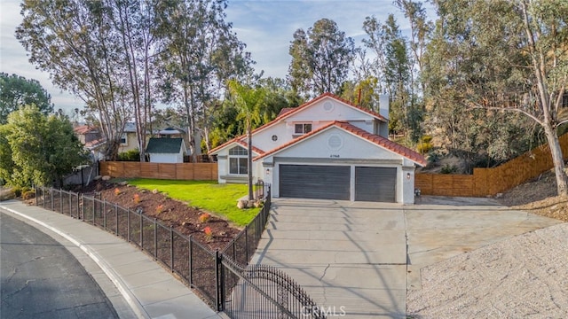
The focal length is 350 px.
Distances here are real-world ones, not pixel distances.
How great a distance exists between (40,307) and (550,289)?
1215cm

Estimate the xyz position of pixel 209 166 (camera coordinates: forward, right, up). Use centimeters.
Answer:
(2895, -614, -54)

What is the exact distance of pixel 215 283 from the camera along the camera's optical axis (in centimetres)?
912

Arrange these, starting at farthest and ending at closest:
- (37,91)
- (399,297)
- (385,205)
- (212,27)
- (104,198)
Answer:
(37,91)
(212,27)
(104,198)
(385,205)
(399,297)

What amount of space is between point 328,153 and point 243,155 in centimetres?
798

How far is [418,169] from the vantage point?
27.9 metres

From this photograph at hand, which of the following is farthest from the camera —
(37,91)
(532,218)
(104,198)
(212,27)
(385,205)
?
(37,91)

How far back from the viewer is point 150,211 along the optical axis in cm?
1827

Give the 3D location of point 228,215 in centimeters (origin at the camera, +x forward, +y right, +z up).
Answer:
(1625, -255, -259)

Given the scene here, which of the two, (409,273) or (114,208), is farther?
(114,208)

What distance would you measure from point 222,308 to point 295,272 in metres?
2.89

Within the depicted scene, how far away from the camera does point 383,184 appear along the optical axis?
764 inches

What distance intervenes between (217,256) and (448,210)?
13431 millimetres

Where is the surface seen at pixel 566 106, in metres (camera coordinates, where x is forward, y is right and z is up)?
(30.77, 24.59, 4.59)

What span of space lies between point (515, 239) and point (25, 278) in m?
15.6

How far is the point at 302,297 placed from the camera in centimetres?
644

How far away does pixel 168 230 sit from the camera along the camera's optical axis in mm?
12031

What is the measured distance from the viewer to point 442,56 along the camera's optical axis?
1970cm

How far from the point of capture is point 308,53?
46688 mm

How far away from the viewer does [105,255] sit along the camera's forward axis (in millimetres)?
12094

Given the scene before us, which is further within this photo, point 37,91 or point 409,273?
point 37,91

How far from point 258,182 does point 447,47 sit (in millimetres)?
13063
